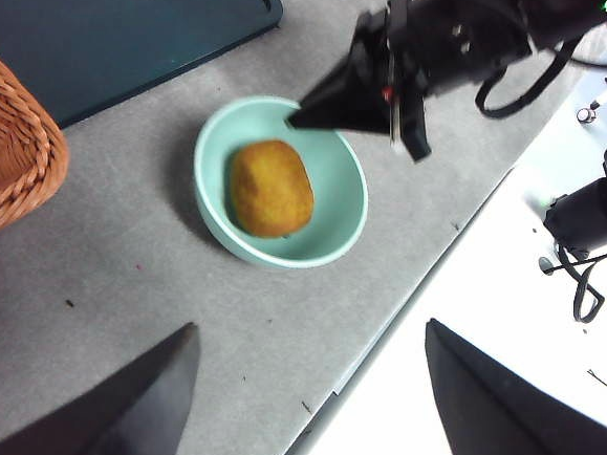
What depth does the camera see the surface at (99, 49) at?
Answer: Looks like 0.347 metres.
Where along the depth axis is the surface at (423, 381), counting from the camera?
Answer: That's 0.360 metres.
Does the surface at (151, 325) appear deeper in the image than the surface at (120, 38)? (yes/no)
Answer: No
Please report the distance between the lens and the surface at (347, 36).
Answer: I'd say 0.478 metres.
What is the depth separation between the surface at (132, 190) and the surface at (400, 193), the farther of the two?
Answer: Something like 0.104 metres.
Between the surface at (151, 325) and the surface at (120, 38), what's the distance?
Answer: Estimated: 0.216 metres.
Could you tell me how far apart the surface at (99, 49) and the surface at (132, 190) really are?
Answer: I get 0.111 metres.
